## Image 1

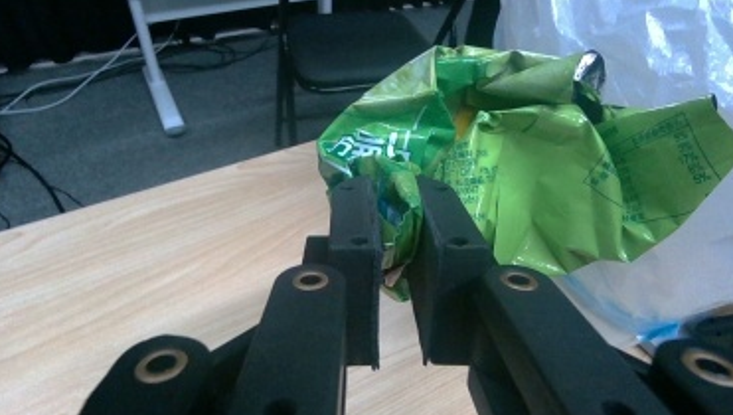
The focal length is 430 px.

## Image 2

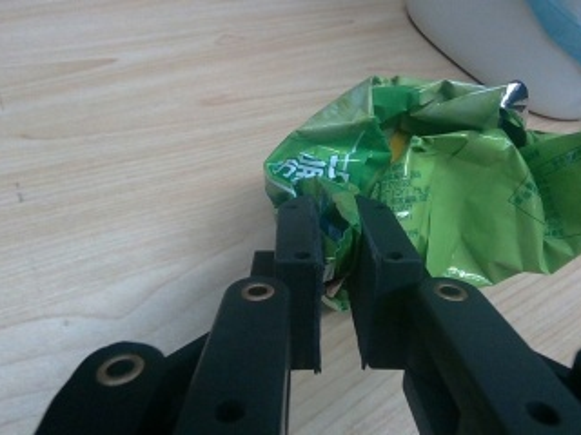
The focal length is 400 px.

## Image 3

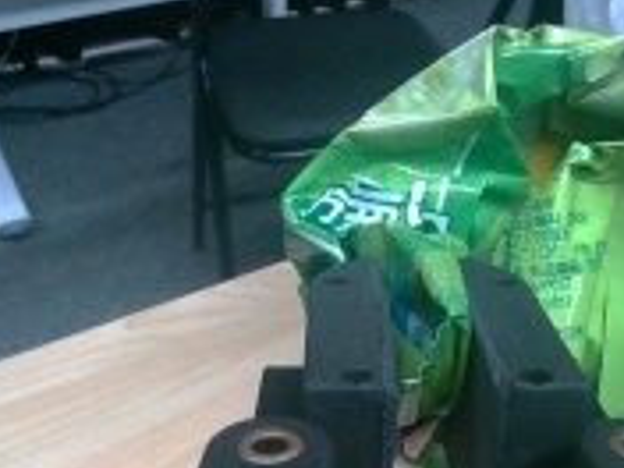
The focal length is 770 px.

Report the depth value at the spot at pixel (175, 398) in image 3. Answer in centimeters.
It's roughly 41.7 cm from the lens.
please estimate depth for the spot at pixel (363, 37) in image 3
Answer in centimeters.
Close to 121.7 cm.
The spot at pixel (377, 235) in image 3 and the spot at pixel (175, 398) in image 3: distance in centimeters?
Around 32.5 cm, point to point.
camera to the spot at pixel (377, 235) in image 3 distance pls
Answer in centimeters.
About 11.7 cm from the camera.
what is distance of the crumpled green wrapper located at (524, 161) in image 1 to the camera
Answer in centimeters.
The camera is 12.9 cm from the crumpled green wrapper located at (524, 161) in image 1.
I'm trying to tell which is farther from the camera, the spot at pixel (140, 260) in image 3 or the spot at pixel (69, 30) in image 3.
My answer is the spot at pixel (69, 30) in image 3.
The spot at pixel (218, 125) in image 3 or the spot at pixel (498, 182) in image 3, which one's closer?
The spot at pixel (498, 182) in image 3.
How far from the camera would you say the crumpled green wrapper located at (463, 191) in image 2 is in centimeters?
The crumpled green wrapper located at (463, 191) in image 2 sits about 12.7 cm away.
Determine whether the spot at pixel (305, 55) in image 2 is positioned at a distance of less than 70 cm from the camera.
yes
